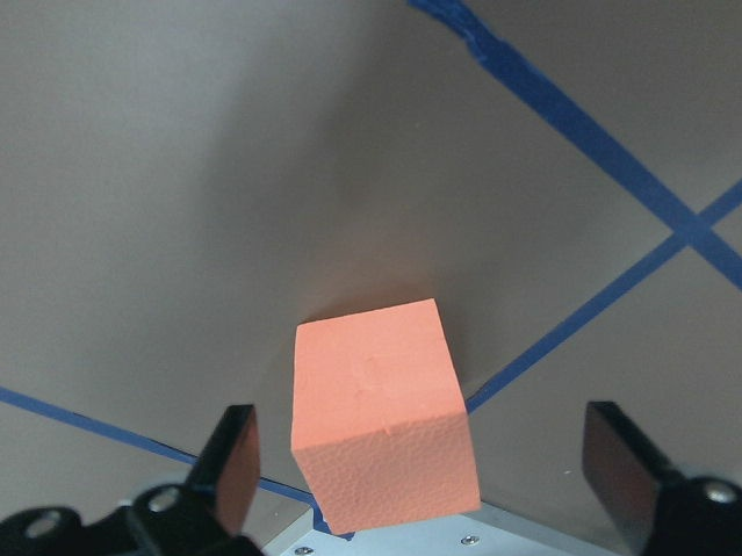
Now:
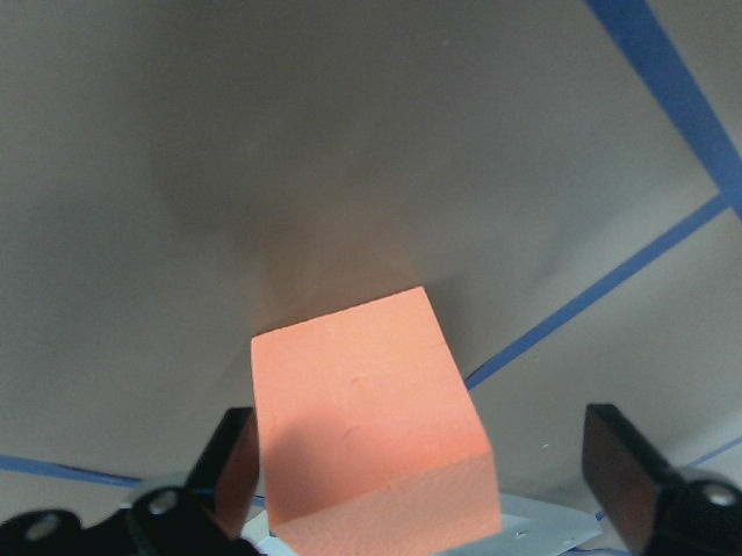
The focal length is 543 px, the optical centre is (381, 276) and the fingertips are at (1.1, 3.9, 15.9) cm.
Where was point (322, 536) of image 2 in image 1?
[330, 470]
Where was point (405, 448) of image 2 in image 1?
[400, 405]
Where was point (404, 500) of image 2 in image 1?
[396, 447]
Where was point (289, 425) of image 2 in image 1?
[317, 386]
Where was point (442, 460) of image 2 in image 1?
[427, 414]
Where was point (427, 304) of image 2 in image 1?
[435, 311]
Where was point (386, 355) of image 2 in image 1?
[397, 344]
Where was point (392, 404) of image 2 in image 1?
[396, 376]
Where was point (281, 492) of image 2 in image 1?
[305, 427]
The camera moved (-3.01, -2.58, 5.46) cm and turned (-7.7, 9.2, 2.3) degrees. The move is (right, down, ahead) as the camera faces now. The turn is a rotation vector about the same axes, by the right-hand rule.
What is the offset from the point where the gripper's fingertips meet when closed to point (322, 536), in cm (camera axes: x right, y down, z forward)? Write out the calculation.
In image 1: (330, 470)
Lens distortion: small
With the camera's turn undone = (330, 470) rotated by (7.7, -9.2, -2.3) degrees = (250, 399)
Shift in y = 399 − 536 = -137 px
Pixels from centre = 399 − 276 = 123 px
Depth = (focal length × move down − pixels from centre × move ahead) ÷ shift = (543 × (-2.58) − 123 × 5.46) ÷ (-137) = (-1400.94 − 671.58) ÷ (-137) = -2072.52 ÷ (-137) = 15.1 cm
Right of the camera = (x − centre x) × depth ÷ focal length = (322 − 381) × 15.1 ÷ 543 = -1.6 cm
Down from the camera = (y − centre y) × depth ÷ focal length = (536 − 276) × 15.1 ÷ 543 = 7.2 cm
Offset = (right, down, depth) − fingertips = (-1.6, 7.2, 15.1) − (1.1, 3.9, 15.9) = (-2.7, 3.3, -0.8) cm
Would the fingertips close on that exact spot? no
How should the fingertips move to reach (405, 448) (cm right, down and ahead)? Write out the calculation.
In image 1: (400, 405)
Lens distortion: small
With the camera's turn undone = (400, 405) rotated by (7.7, -9.2, -2.3) degrees = (317, 331)
Shift in y = 331 − 448 = -117 px
Pixels from centre = 331 − 276 = 55 px
Depth = (focal length × move down − pixels from centre × move ahead) ÷ shift = (543 × (-2.58) − 55 × 5.46) ÷ (-117) = (-1400.94 − 300.3) ÷ (-117) = -1701.24 ÷ (-117) = 14.5 cm
Right of the camera = (x − centre x) × depth ÷ focal length = (405 − 381) × 14.5 ÷ 543 = 0.6 cm
Down from the camera = (y − centre y) × depth ÷ focal length = (448 − 276) × 14.5 ÷ 543 = 4.6 cm
Offset = (right, down, depth) − fingertips = (0.6, 4.6, 14.5) − (1.1, 3.9, 15.9) = (-0.5, 0.7, -1.4) cm
Would the fingertips close on that exact spot? yes
